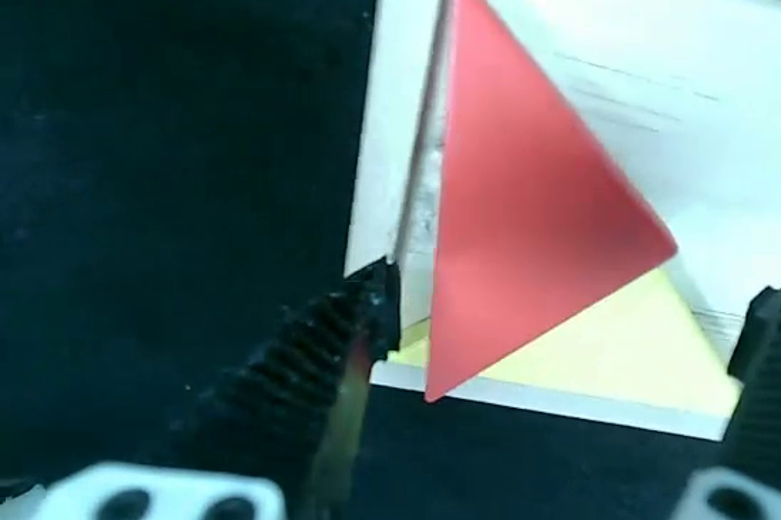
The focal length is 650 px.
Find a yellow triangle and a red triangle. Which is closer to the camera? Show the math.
Yellow triangle: pixel (613, 352), depth ≈ 17.7 cm
Red triangle: pixel (528, 218), depth ≈ 14.6 cm
Compare the depths: 14.6 < 17.7
Closer: red triangle
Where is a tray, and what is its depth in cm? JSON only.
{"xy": [415, 32], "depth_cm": 13.2}
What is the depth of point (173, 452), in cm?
8.3
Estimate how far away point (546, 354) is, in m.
0.178
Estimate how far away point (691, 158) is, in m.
0.146
